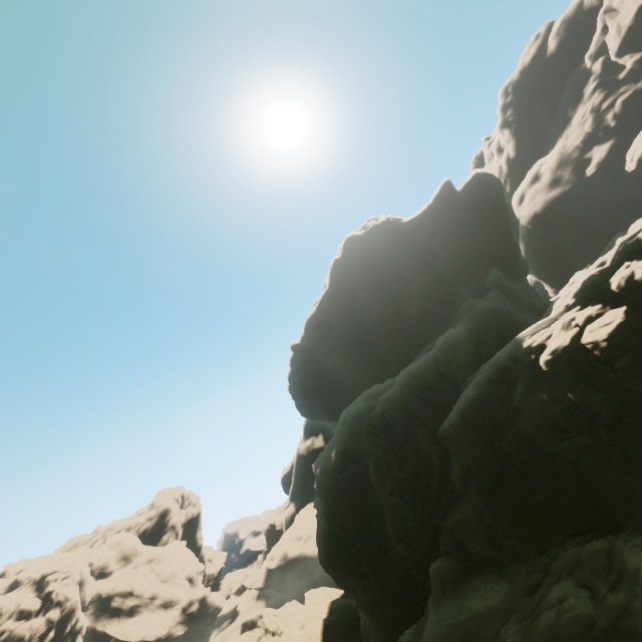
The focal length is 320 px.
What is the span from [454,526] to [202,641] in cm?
8665

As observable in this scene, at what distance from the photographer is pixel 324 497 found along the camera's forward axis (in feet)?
95.3

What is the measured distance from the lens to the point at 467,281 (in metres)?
44.2

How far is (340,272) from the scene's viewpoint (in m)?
47.9

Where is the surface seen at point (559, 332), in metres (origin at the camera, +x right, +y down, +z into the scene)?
(13.67, 0.66, 18.42)

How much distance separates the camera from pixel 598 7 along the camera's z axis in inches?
2608

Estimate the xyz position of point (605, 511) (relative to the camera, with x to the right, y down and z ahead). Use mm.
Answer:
(14521, 9706, 16391)

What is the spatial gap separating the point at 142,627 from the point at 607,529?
97.0m

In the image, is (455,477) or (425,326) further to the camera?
(425,326)

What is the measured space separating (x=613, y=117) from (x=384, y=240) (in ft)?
178

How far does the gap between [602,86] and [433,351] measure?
245 feet

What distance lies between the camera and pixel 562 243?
7612cm

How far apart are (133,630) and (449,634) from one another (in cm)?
8771

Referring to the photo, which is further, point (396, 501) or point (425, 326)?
point (425, 326)

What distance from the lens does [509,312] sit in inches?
1307

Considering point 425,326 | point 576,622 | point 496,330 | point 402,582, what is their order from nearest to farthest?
point 576,622
point 402,582
point 496,330
point 425,326

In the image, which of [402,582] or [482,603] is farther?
[402,582]

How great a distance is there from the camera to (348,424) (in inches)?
1146

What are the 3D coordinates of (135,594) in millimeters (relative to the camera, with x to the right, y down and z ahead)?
(-45080, 66582, 78188)

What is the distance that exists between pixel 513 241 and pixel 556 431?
36.9 meters

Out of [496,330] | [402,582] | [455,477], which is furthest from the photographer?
[496,330]

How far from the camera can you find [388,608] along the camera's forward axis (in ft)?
87.1

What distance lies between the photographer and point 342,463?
28.2 m
